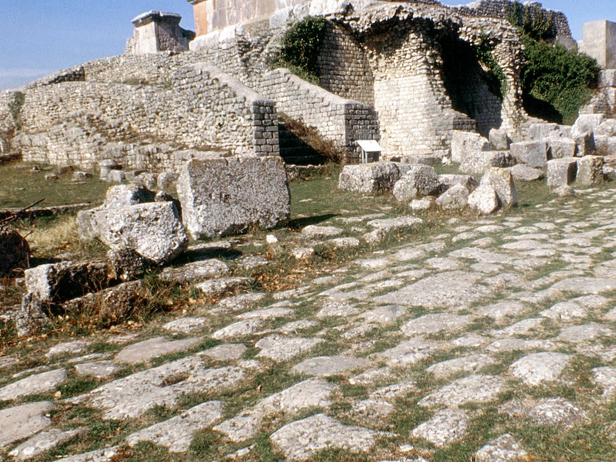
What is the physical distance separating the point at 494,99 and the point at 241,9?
30.4 feet

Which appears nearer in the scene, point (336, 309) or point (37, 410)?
point (37, 410)

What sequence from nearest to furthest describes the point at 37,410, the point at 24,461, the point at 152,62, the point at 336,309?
the point at 24,461 < the point at 37,410 < the point at 336,309 < the point at 152,62

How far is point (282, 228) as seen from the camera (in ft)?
25.4

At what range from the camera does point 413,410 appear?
2.84m

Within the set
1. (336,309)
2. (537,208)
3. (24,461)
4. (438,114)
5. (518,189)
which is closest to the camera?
(24,461)

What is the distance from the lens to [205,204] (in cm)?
722

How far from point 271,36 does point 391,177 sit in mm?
9226

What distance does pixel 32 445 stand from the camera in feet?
9.53

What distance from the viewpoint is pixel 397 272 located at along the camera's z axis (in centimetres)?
547

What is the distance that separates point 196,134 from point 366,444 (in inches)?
550

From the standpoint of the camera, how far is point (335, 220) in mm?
8101

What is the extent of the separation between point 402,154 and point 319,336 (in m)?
14.3

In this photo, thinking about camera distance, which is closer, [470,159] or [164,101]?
[470,159]

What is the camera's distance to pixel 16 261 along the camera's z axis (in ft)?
20.0

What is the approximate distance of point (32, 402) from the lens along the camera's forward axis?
11.3ft

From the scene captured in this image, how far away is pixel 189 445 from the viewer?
2.76m

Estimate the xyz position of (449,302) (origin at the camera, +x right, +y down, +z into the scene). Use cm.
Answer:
(100, 50, 437)

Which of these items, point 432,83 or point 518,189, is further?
point 432,83

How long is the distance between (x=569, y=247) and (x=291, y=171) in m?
8.03

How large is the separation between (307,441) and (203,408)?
2.28ft

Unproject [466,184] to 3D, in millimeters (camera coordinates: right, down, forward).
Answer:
(2273, -669, 8807)

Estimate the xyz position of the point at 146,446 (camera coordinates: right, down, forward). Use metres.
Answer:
(-0.69, 0.92, 2.79)
